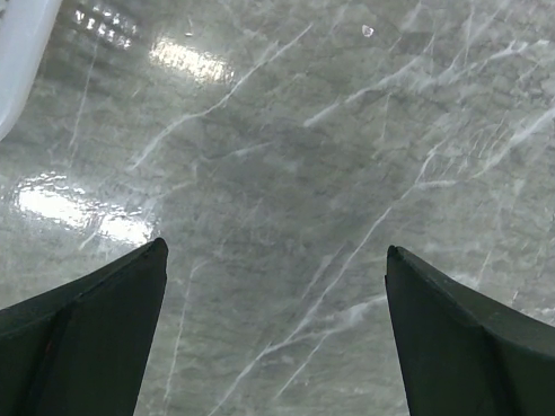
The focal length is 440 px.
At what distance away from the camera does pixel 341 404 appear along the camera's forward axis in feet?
1.03

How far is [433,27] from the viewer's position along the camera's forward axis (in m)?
0.26

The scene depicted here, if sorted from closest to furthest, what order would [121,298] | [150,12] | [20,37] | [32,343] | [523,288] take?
1. [32,343]
2. [121,298]
3. [20,37]
4. [150,12]
5. [523,288]

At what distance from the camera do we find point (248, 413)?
0.30 m

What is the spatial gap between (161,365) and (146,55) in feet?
0.62

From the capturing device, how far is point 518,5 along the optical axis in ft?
0.88

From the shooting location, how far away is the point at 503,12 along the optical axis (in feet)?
0.87

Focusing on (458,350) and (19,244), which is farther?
(19,244)

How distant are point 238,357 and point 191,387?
36mm

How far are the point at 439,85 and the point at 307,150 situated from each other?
3.66 inches

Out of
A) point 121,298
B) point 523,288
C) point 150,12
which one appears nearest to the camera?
point 121,298

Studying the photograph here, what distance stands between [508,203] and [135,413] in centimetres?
28.5

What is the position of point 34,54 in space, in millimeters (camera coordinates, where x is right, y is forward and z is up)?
(-77, 140, 48)

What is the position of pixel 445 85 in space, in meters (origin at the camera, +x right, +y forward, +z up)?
(0.105, 0.271, 0.077)

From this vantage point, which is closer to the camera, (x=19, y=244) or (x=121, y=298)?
(x=121, y=298)

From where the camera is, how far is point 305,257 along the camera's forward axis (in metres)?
0.28

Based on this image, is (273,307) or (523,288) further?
(523,288)

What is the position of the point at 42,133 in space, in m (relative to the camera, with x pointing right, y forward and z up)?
(-0.128, 0.243, 0.041)

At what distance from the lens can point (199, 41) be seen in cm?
24.4

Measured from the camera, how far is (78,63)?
0.24 metres

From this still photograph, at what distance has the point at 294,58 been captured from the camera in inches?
9.99

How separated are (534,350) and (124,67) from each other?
236mm

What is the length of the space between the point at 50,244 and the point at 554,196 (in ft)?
1.08
